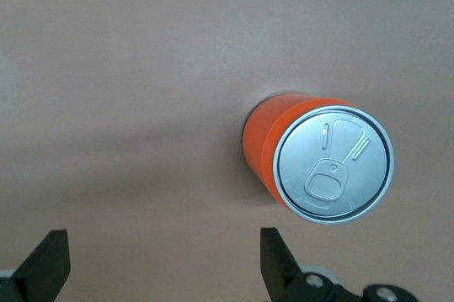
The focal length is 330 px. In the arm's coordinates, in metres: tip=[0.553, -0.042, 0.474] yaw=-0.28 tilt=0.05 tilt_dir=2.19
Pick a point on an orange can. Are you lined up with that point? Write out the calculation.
Orange can: pixel (318, 159)
Going straight down, the gripper lands at: (188, 124)
Error right in the image ~ 0.181 m
Error up in the image ~ -0.027 m
Image right, in the arm's axes = (cos(yaw), sin(yaw)) = (cos(-0.28), sin(-0.28)) = (0.961, -0.276)
Image up, in the arm's axes = (-sin(yaw), cos(yaw)) = (0.276, 0.961)
Move = error right * image right + error up * image up = 0.181 * (0.961, -0.276) + (-0.027) * (0.276, 0.961) = (0.166, -0.076) m
New position = tip + move = (0.553, -0.042) + (0.166, -0.076) = (0.719, -0.118) m
Distance to move = sqrt(0.166**2 + (-0.076)**2) = 0.183 m
Lined up (within 0.02 m)? 0.183 >= 0.02, so no
